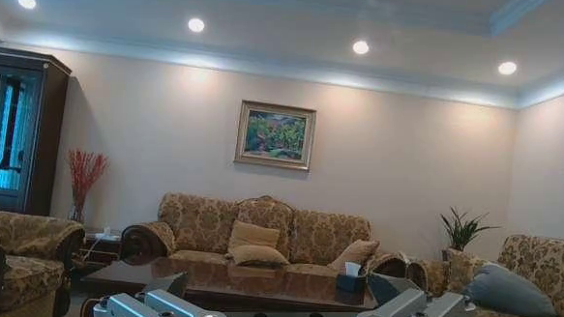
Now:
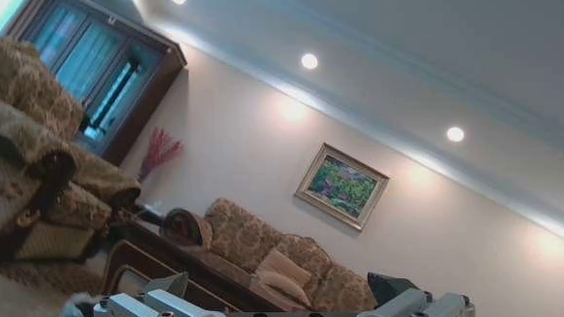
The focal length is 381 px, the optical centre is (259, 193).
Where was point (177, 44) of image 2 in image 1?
[51, 55]
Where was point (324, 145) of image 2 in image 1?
[244, 102]
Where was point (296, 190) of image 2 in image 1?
[234, 156]
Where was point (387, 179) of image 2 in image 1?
[314, 112]
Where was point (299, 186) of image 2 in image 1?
[235, 151]
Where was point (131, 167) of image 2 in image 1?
[63, 199]
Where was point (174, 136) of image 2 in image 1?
[93, 151]
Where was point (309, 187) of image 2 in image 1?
[245, 149]
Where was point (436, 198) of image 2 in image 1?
[364, 112]
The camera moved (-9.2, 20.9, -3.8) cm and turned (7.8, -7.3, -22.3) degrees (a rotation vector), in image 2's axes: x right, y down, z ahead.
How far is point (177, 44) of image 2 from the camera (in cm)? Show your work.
Same point in image 1: (51, 55)
Lens distortion: small
Without the rotation = (51, 55) rotated by (-7.8, 7.3, 22.3) degrees = (168, 63)
Disparity in y = 63 - 44 = 19 px
Pixels from centre = 63 - 193 = -130 px
Depth = (focal length · move down - pixels from centre · move ahead) / disparity = (381 · 20.9 - (-130) · (-3.8)) / 19 = (7962.9 - 494) / 19 = 7468.9 / 19 = 393.1 cm
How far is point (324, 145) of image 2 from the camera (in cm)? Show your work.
Same point in image 1: (244, 102)
Lens distortion: small
Without the rotation = (244, 102) rotated by (-7.8, 7.3, 22.3) degrees = (317, 164)
Disparity in y = 164 - 145 = 19 px
Pixels from centre = 164 - 193 = -29 px
Depth = (focal length · move down - pixels from centre · move ahead) / disparity = (381 · 20.9 - (-29) · (-3.8)) / 19 = (7962.9 - 110.2) / 19 = 7852.7 / 19 = 413.3 cm
